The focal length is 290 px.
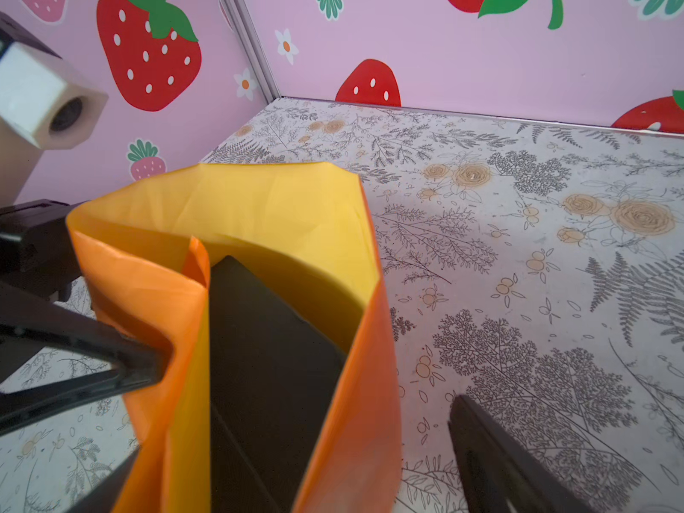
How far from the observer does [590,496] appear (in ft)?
0.565

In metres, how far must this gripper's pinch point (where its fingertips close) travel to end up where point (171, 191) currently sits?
0.121

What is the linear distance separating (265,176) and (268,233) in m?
0.027

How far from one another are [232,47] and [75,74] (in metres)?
0.637

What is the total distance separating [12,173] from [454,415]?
0.630ft

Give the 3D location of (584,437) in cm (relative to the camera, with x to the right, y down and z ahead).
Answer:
(15.0, 10.5, 18.8)

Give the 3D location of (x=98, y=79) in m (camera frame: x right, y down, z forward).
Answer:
(-0.415, -0.280, 0.463)

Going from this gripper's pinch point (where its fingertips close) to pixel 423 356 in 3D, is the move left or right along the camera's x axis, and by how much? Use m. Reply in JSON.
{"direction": "right", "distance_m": 0.070}

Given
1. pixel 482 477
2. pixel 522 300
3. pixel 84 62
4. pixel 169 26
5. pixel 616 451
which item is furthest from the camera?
pixel 169 26

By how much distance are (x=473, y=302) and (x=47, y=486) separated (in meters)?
0.414

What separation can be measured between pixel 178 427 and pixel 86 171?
624 mm

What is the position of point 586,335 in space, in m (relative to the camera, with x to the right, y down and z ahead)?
(0.179, 0.054, 0.221)

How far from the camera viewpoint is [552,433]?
0.192 m

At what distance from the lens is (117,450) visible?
25.6 cm

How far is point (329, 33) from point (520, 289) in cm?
50.4

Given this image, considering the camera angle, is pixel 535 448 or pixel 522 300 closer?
pixel 535 448

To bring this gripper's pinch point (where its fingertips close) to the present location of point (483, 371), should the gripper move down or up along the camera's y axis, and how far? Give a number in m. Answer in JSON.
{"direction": "down", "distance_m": 0.031}

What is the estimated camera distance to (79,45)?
434 millimetres

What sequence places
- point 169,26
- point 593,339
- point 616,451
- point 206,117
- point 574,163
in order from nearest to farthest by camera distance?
point 616,451 → point 593,339 → point 574,163 → point 169,26 → point 206,117

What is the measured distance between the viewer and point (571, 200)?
0.964ft

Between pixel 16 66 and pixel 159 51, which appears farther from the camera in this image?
pixel 159 51

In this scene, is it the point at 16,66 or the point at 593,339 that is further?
the point at 593,339

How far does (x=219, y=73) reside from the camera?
610mm

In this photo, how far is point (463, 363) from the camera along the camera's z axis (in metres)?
0.229

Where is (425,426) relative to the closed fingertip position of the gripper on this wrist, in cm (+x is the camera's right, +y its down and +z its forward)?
(6.3, 6.5, 11.4)

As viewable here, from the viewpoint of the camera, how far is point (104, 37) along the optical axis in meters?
0.453

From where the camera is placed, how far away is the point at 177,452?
0.216ft
